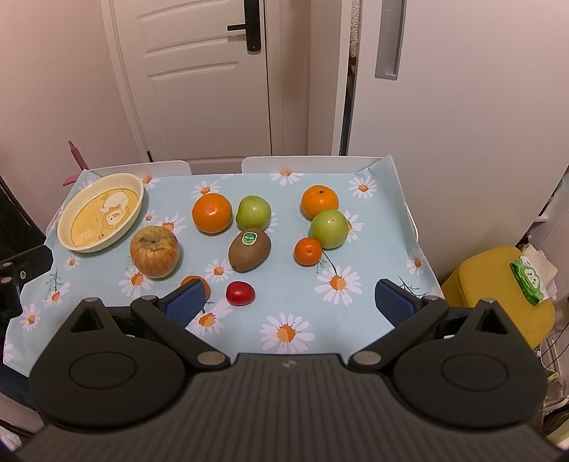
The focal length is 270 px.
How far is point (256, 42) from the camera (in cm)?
100.3
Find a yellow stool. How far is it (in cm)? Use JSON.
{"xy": [484, 275], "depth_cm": 67.9}
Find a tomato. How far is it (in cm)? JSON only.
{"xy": [240, 294], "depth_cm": 30.6}
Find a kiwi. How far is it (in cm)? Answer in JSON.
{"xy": [249, 249], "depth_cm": 33.9}
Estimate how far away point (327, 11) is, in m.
0.450
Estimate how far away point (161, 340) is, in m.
0.065
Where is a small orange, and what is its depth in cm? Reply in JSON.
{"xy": [212, 214], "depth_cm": 37.6}
